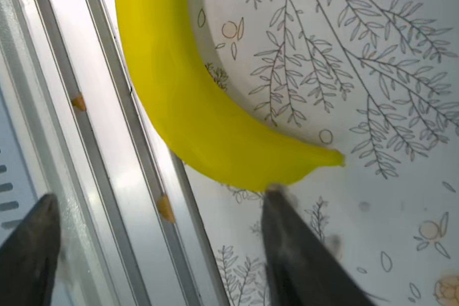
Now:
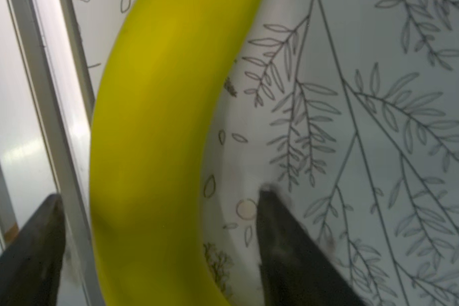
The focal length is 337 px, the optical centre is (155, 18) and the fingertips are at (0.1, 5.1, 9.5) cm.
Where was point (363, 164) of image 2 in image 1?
out of view
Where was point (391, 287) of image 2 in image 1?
[345, 70]
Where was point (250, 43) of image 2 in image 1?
out of view
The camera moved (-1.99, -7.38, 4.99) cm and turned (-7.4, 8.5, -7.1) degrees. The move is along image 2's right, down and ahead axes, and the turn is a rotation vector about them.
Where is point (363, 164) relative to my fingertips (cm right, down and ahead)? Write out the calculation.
Same point in image 1: out of view, so can't triangulate
Depth ≈ 10.6 cm
Right of the camera ≈ 6.6 cm
Down from the camera ≈ 4.3 cm
Offset = (right, down, depth) − fingertips = (6.6, 4.3, 10.6) − (0.1, 5.1, 9.5) = (6.5, -0.8, 1.1) cm
Between the fingers? no
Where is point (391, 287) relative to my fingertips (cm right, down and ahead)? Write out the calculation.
Same point in image 1: (345, 70)
Lens distortion: small
Corrected for the turn = (345, 70) rotated by (7.4, -8.5, 7.1) degrees = (277, 42)
Disparity in y = 42 − 287 = -245 px
Pixels from centre = 42 − 18 = 24 px
Depth = (focal length × move down − pixels from centre × move ahead) / disparity = (337 × (-7.38) − 24 × 4.99) / (-245) = (-2487.06 − 119.76) / (-245) = -2606.82 / (-245) = 10.6 cm
Right of the camera ≈ 7.4 cm
Down from the camera ≈ 7.9 cm
Offset = (right, down, depth) − fingertips = (7.4, 7.9, 10.6) − (0.1, 5.1, 9.5) = (7.3, 2.8, 1.1) cm
Between the fingers? no
